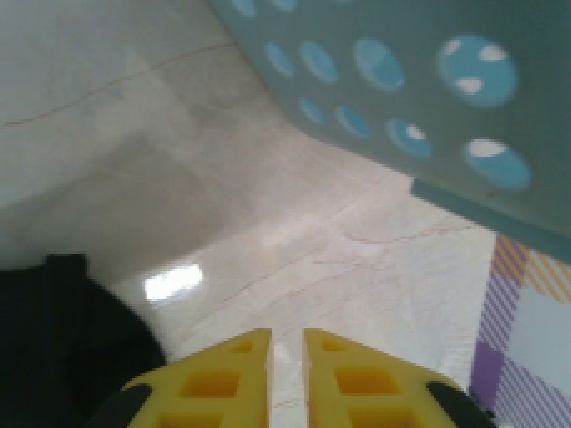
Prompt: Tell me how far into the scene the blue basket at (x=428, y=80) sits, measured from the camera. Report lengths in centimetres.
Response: 4.5

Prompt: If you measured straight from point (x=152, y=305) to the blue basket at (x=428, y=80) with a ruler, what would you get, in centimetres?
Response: 9.7

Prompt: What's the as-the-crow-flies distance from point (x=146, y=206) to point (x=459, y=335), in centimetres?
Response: 21.9

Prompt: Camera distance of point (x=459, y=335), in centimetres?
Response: 22.9

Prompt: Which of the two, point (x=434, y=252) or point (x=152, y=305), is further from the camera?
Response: point (x=434, y=252)

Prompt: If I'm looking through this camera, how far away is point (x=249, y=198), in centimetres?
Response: 11.2

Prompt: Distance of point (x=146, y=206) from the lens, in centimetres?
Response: 9.6

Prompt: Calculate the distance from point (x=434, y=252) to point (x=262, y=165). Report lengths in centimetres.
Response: 11.4

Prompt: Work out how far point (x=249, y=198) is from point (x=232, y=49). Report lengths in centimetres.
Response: 4.3

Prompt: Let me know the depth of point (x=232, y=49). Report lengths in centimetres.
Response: 9.3

